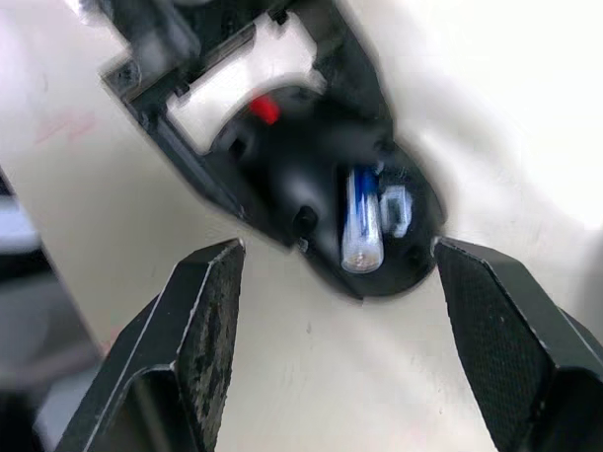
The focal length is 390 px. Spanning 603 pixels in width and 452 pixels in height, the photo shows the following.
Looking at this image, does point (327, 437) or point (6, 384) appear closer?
point (327, 437)

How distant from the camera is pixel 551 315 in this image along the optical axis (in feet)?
0.212

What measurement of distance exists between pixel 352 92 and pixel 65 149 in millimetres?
146

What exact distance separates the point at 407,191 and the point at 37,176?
0.585ft

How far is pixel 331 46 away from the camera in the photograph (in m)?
0.153

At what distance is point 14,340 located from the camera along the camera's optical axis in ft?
0.932

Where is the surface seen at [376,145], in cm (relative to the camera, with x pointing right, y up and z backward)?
(2.9, 3.1, -15.0)

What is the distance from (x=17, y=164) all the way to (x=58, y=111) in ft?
0.113

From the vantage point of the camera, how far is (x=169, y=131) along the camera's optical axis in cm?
12.9

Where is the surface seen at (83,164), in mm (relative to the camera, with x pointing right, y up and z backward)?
(-108, 31, -190)

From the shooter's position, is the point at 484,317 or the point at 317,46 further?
the point at 317,46

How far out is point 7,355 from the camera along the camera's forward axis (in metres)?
0.274

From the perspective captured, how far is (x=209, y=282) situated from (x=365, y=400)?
9.7 centimetres

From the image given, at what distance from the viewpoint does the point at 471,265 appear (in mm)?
82

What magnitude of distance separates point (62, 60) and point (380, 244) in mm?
202

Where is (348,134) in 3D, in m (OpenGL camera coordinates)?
(0.018, 0.036, -0.152)

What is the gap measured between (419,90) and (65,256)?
0.591 feet

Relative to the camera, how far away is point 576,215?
0.154 meters

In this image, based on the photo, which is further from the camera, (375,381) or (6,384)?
(6,384)

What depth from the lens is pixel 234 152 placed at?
0.162 metres

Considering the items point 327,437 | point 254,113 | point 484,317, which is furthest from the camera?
point 254,113

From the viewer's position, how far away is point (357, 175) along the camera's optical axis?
0.146 m

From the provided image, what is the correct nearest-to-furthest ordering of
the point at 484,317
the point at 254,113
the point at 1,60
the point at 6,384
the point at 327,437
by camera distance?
the point at 484,317 → the point at 327,437 → the point at 254,113 → the point at 1,60 → the point at 6,384
